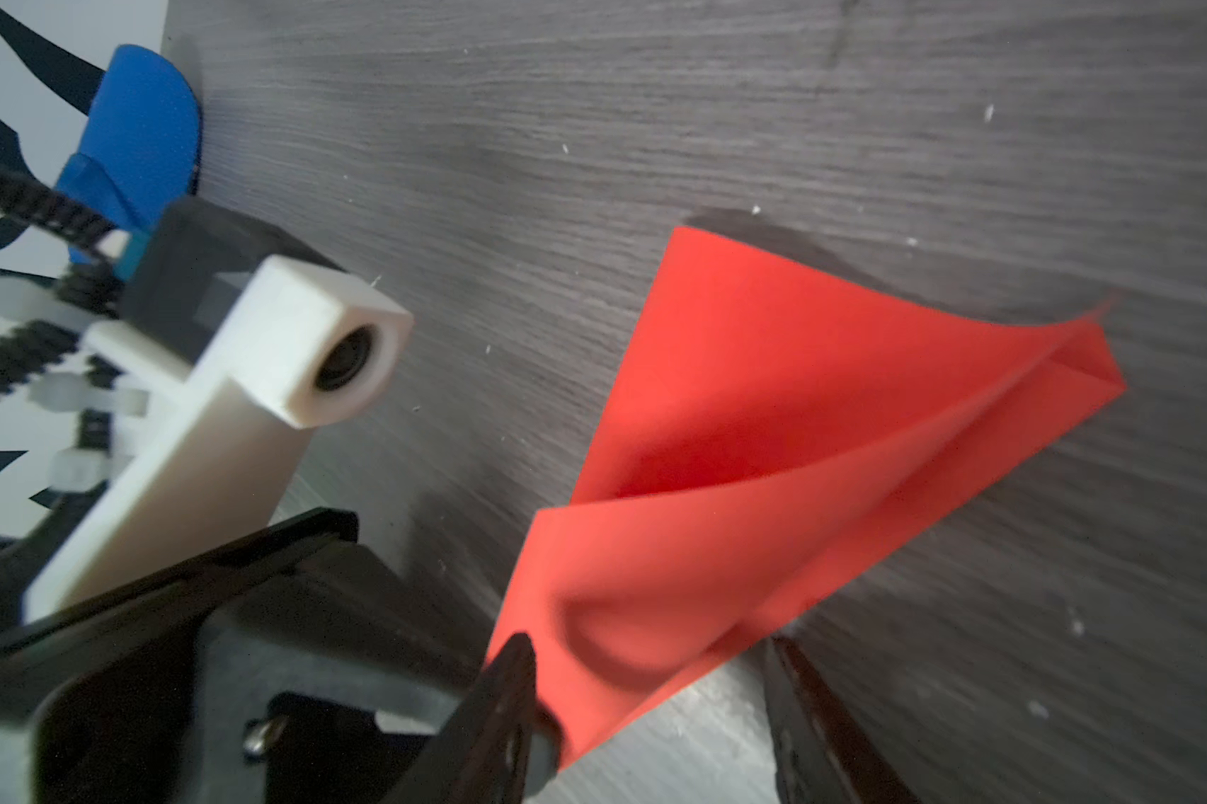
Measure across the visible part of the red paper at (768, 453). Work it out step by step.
Actual size ≈ 7.4 cm
Opposite edges: (653, 284), (852, 578)
Apparent size = sqrt((852 - 653)^2 + (578 - 284)^2) = 355 px
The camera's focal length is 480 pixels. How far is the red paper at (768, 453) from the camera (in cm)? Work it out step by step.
Distance from the camera = focal length * actual size / apparent size = 480 * 7.4 / 355 = 10.0 cm
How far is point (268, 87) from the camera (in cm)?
26.8
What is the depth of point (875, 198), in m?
0.094
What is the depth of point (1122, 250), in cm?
7.4
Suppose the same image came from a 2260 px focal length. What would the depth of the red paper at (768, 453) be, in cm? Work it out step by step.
Distance from the camera = focal length * actual size / apparent size = 2260 * 7.4 / 355 = 47.1 cm
